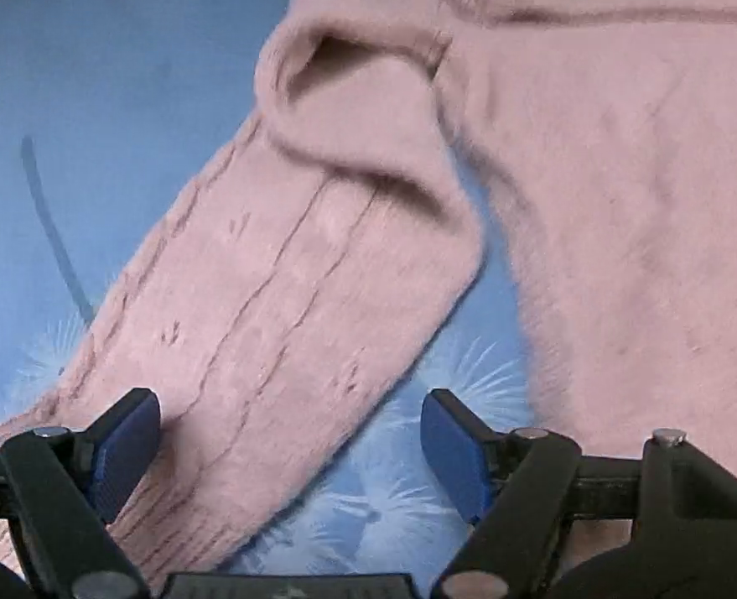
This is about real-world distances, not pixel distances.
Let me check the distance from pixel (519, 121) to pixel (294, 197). approx. 9.3 cm
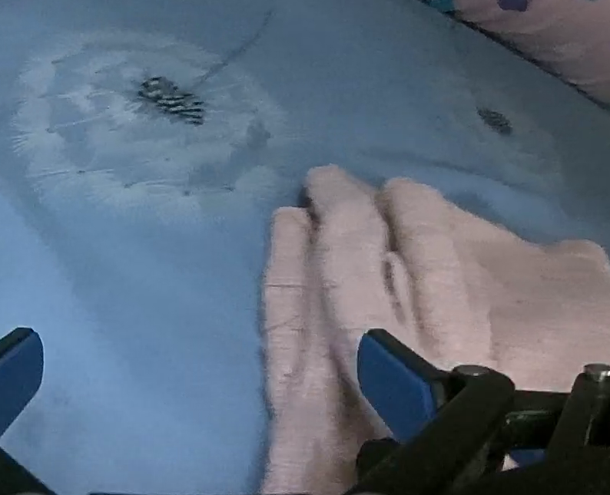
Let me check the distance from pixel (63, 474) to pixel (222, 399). approx. 7.3 cm
